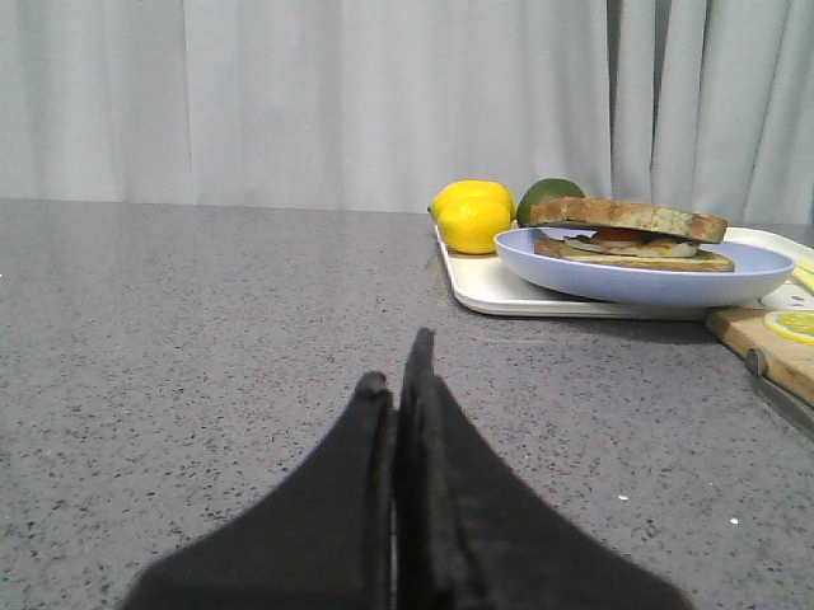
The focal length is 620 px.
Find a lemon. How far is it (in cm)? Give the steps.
Position in the image: (471, 223)
Edge pixels: (436, 224), (510, 224)
Apparent span = 510 - 436 = 74 px
Real span ≈ 7.0 cm
Depth = focal length * real span / apparent span = 620 * 7.0 / 74 = 58.6 cm
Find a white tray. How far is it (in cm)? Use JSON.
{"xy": [485, 286], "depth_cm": 51.8}
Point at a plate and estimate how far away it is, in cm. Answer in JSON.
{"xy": [670, 291], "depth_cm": 40.8}
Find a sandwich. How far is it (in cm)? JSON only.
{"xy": [642, 235], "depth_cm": 49.8}
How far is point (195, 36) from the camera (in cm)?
70.7
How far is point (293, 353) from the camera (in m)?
0.386
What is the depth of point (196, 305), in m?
0.459
